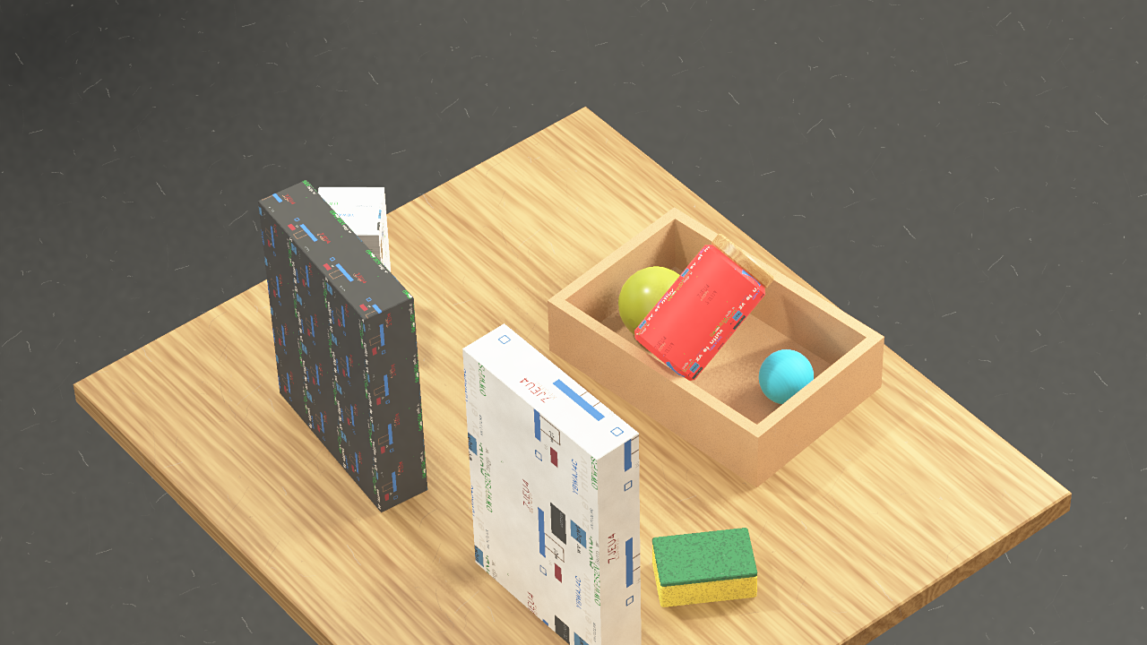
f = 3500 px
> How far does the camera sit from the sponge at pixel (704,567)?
roughly 3.51 meters
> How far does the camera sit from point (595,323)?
roughly 3.71 meters
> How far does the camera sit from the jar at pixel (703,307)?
roughly 3.63 meters
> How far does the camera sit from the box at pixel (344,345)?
roughly 3.50 meters
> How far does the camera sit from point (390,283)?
roughly 3.46 meters
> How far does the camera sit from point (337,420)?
roughly 3.62 meters
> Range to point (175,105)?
roughly 5.11 meters
